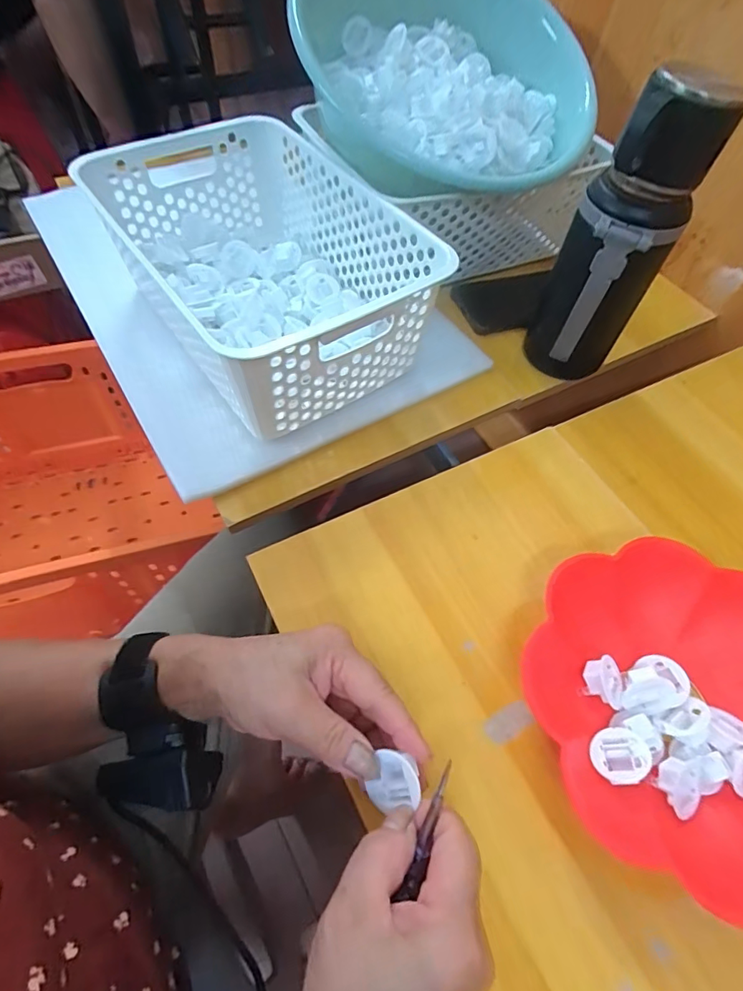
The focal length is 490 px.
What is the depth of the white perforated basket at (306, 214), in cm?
45.9
